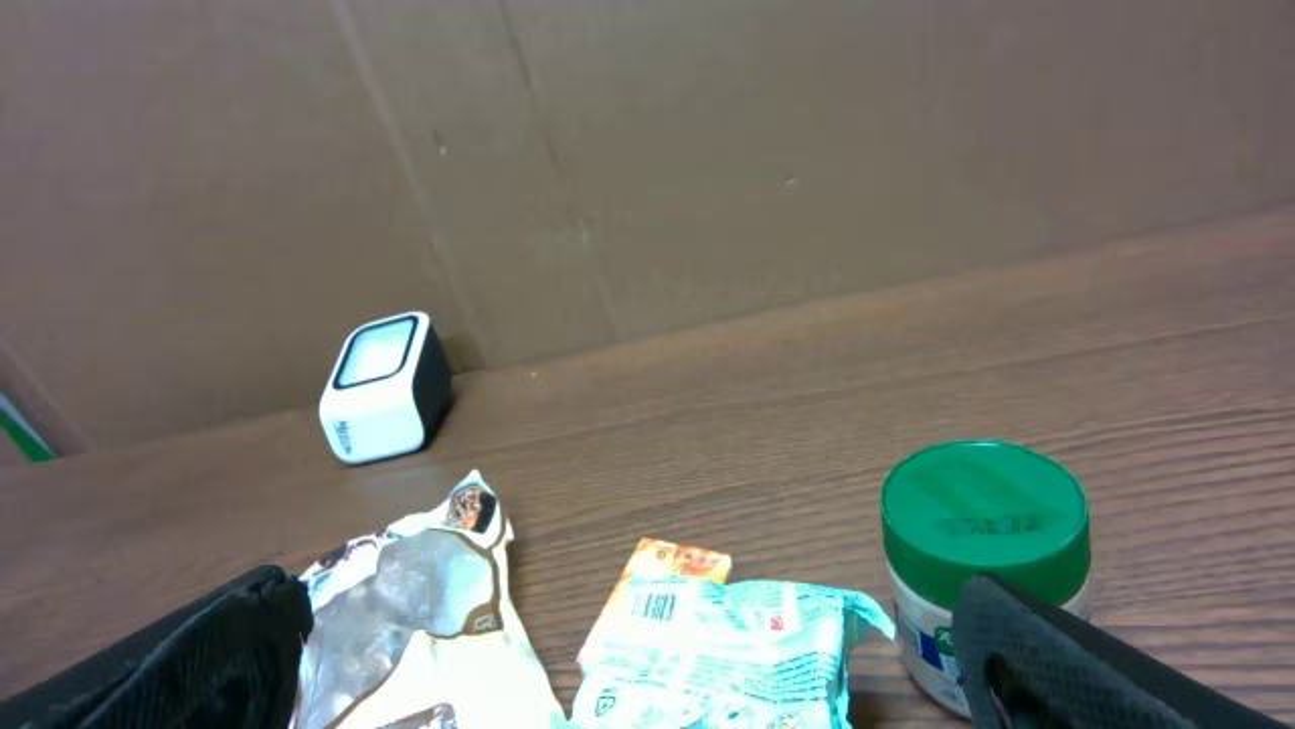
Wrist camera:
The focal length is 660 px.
An arrow in the image starts at the barcode and ends at the green-lidded jar. Ignoring vertical movement, which way does it point, right or left?
A. right
B. left
A.
Supposing the image were spun a quarter turn four times, would the green-lidded jar lie to the right or left of the barcode?
A. right
B. left
A.
If the left and right halves of the photo were swapped, would the rounded white scanner end up in the right half?
A. yes
B. no
A.
Which direction, right or left, would you tug the rounded white scanner to get it farther from the middle of the image?
A. left
B. right
A.
If you scatter-plot the objects' pixel coordinates on matplotlib's default y-up axes without inverting them, which of the barcode or the rounded white scanner is plotted lower?
A. the barcode
B. the rounded white scanner
B.
